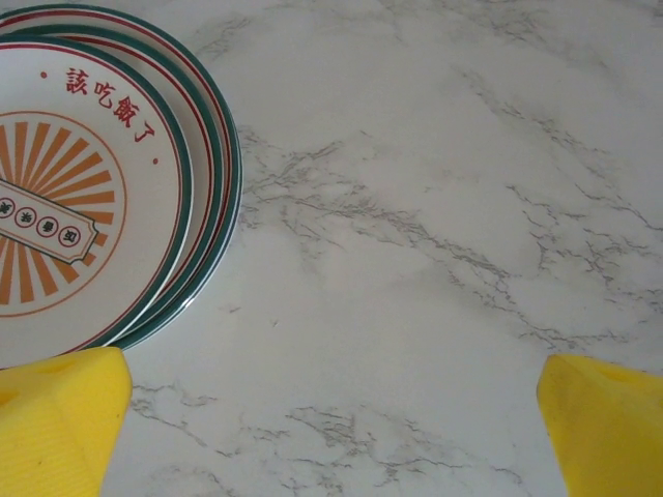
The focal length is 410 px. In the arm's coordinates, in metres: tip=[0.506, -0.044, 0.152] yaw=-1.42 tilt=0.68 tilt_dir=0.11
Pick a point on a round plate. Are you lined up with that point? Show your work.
Round plate: at (95, 168)
Where the gripper would land, going straight down: (326, 339)
Gap right in the picture ~ -0.128 m
Gap up in the picture ~ 0.090 m
Picture right, in the arm's axes = (cos(yaw), sin(yaw)) = (cos(-1.42), sin(-1.42)) = (0.150, -0.989)
Picture up, in the arm's axes = (-sin(yaw), cos(yaw)) = (0.989, 0.150)
Move = gap right * picture right + gap up * picture up = -0.128 * (0.150, -0.989) + 0.090 * (0.989, 0.150) = (0.070, 0.140) m
New position = tip + move = (0.506, -0.044) + (0.070, 0.140) = (0.576, 0.096) m
Distance to move = sqrt(0.070**2 + 0.140**2) = 0.157 m
Lined up (within 0.02 m)? 0.157 >= 0.02, so no
